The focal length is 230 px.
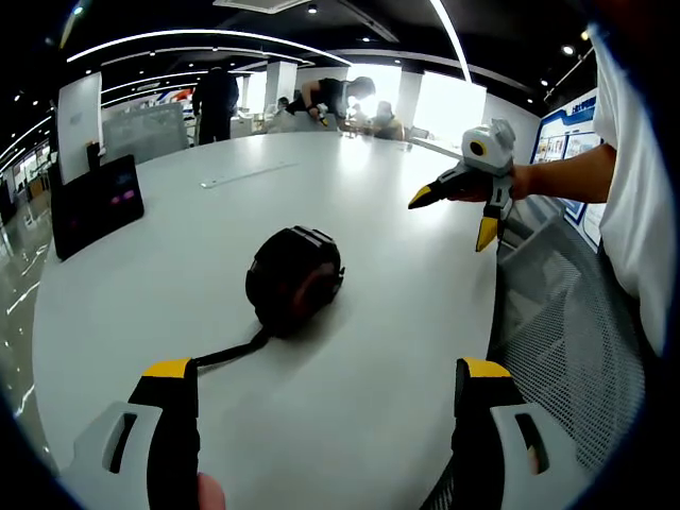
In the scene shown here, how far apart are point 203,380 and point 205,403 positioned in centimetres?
2.1

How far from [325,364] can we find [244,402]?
78mm

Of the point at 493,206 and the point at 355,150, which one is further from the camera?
the point at 355,150

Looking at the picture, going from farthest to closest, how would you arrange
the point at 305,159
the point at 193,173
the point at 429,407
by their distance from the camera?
the point at 305,159
the point at 193,173
the point at 429,407

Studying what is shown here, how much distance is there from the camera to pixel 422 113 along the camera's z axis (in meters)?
4.18

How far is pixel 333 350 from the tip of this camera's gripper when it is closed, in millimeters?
84

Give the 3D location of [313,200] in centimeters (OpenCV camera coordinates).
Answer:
(-4.1, -11.6, 44.2)

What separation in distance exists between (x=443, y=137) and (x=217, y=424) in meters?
5.63

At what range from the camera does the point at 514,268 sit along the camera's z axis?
313 mm

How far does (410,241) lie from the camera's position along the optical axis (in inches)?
14.38

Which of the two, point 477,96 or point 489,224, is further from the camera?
point 477,96

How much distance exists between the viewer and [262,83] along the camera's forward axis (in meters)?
4.62

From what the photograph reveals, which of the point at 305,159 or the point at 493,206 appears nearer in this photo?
the point at 493,206

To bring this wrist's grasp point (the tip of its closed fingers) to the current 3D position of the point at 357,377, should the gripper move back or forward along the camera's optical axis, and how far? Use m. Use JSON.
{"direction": "forward", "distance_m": 0.060}

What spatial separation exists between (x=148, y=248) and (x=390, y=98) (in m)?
5.92

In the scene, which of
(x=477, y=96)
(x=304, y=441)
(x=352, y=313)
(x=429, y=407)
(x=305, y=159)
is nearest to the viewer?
(x=304, y=441)

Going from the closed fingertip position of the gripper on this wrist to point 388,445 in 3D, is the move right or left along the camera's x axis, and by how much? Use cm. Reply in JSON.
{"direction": "right", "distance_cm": 3.9}

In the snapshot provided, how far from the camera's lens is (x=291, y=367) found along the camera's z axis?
0.578 ft

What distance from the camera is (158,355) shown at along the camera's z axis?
150mm

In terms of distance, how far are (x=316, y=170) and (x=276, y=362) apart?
1.824 ft

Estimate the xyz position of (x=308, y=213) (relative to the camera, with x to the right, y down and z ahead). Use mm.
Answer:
(-46, -80, 394)

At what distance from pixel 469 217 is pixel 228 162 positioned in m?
0.75

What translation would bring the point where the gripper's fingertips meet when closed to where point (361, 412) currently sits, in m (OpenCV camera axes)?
(0.019, 0.067, 0.035)

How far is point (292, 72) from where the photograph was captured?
438.7 centimetres

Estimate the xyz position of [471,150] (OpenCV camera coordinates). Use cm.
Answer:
(19.8, -15.6, 25.4)

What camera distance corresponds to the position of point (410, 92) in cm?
405.2

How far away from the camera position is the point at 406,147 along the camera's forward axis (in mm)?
1519
